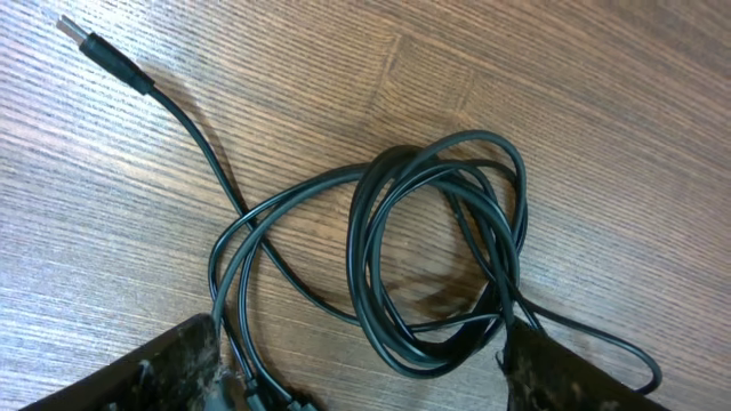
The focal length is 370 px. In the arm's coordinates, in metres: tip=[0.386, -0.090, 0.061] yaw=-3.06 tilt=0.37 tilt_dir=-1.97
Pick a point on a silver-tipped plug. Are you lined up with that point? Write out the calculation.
Silver-tipped plug: pixel (66, 26)
Where the gripper would land: (344, 288)
Gap right in the picture ≈ -0.095 m
Gap up in the picture ≈ 0.091 m
Picture right, in the arm's axes = (cos(yaw), sin(yaw)) = (cos(-3.06), sin(-3.06)) = (-0.997, -0.082)
Picture up, in the arm's axes = (-sin(yaw), cos(yaw)) = (0.082, -0.997)
Move = gap right × picture right + gap up × picture up = -0.095 × (-0.997, -0.082) + 0.091 × (0.082, -0.997) = (0.102, -0.083) m
New position = tip + move = (0.386, -0.090) + (0.102, -0.083) = (0.488, -0.173) m
Length of the move = √(0.102² + (-0.083)²) = 0.132 m
Lined up (within 0.02 m)? 0.132 ≥ 0.02, so no
